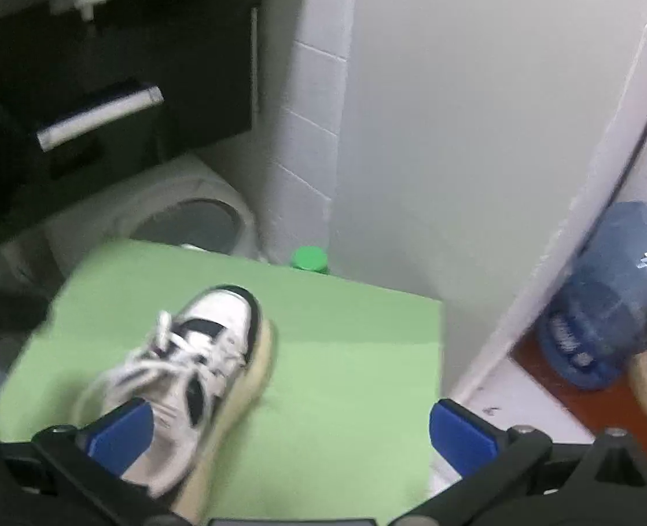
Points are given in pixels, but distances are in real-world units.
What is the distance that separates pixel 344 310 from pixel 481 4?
34.5 centimetres

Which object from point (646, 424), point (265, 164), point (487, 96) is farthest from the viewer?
point (646, 424)

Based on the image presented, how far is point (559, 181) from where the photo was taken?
0.325 metres

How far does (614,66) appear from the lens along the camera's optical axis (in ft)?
0.788

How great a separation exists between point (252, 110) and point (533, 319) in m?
0.739

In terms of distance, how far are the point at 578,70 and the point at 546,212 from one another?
13.3 centimetres

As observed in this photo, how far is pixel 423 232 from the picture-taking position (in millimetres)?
481

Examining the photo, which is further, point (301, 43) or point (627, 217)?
point (627, 217)

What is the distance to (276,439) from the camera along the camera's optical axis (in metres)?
0.369

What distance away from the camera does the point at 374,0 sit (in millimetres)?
375

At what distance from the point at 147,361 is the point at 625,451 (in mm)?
297

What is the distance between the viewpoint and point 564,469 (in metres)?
0.071

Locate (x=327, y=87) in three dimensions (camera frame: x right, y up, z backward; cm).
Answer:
(0.8, 21.3, -49.0)

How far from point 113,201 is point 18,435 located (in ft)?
1.133

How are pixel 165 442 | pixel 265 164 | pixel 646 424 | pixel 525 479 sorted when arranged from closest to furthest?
pixel 525 479 < pixel 165 442 < pixel 265 164 < pixel 646 424

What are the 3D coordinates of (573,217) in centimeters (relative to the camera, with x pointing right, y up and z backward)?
(24.7, 4.9, -37.3)

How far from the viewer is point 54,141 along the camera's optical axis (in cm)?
36.3

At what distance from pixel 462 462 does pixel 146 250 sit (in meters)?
0.499

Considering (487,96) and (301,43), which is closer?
(487,96)

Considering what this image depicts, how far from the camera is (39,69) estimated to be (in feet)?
1.087

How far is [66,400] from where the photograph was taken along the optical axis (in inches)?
14.40

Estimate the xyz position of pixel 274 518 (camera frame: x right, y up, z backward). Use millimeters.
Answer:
(-39, -216, -317)

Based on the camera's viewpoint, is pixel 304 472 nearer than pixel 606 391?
Yes
